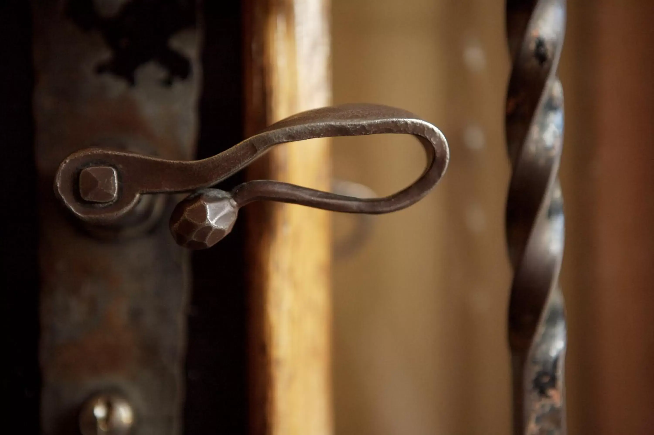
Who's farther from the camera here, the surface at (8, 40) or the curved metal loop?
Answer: When the surface at (8, 40) and the curved metal loop are compared by camera distance, the farther is the surface at (8, 40).
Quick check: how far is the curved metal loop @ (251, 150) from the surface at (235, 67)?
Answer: Straight-line distance, the curved metal loop @ (251, 150) to the surface at (235, 67): 6.6 cm.
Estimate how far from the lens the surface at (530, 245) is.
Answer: The surface at (530, 245) lies at roughly 22.8 cm from the camera.
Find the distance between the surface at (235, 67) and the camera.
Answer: In camera coordinates, the surface at (235, 67) has a depth of 25.4 cm.
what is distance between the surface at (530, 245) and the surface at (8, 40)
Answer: The straight-line distance between the surface at (530, 245) and the surface at (8, 40) is 20.5 cm.
